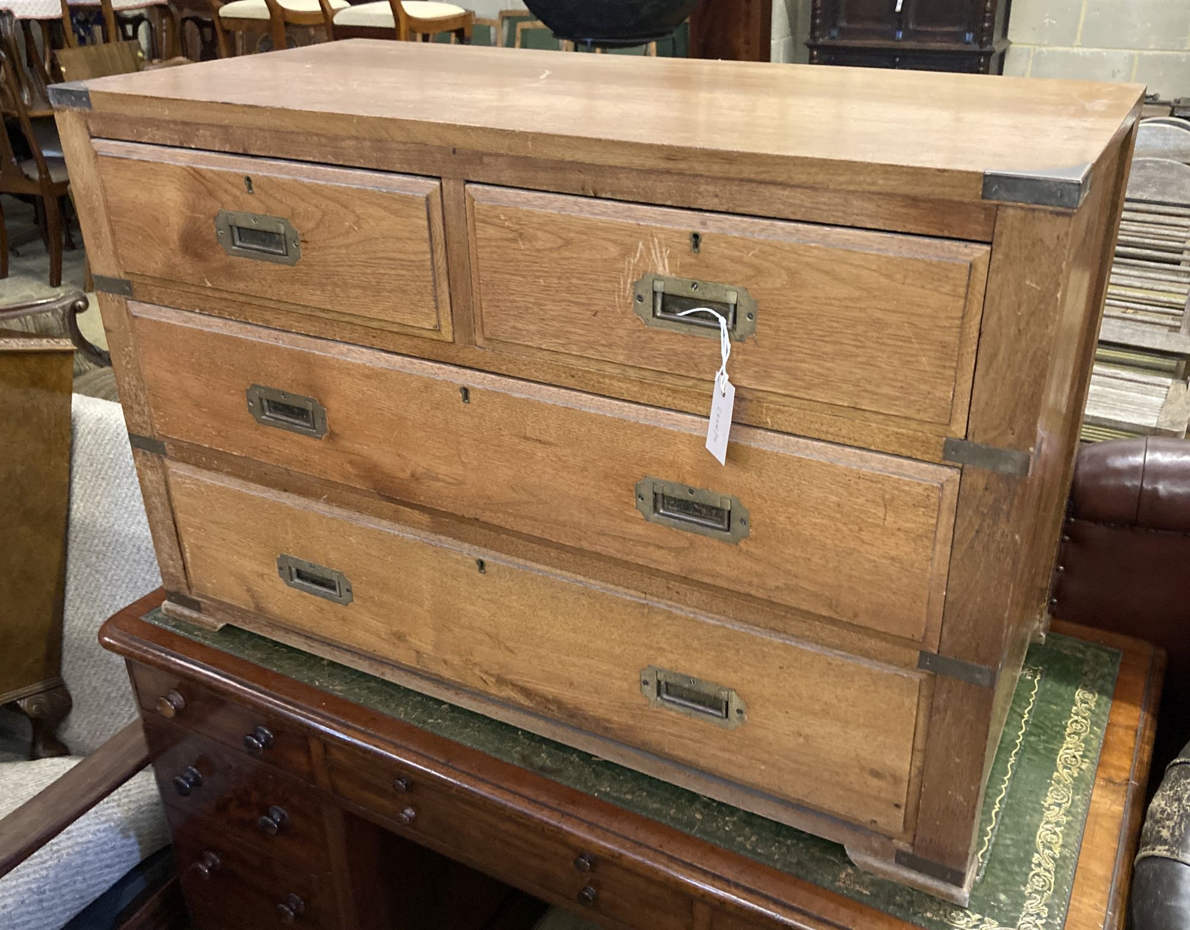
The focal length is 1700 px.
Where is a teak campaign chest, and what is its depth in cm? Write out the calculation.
Location: (563, 392)
Edge pixels: (88, 250), (1054, 517)
Size in pixels = √((1054 − 88)² + (517 − 250)²) = 1002 px
Real size ≈ 95.7 cm
Depth = focal length × real size / size in pixels = 1700 × 95.7 / 1002 = 162.4 cm
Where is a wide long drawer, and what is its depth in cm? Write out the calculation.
Location: (570, 469)
Edge pixels: (141, 362), (945, 564)
Size in pixels = √((945 − 141)² + (564 − 362)²) = 829 px
Real size ≈ 80.0 cm
Depth = focal length × real size / size in pixels = 1700 × 80.0 / 829 = 164.1 cm
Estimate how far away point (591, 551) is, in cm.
167.5
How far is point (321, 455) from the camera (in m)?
1.81
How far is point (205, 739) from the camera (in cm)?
209.3
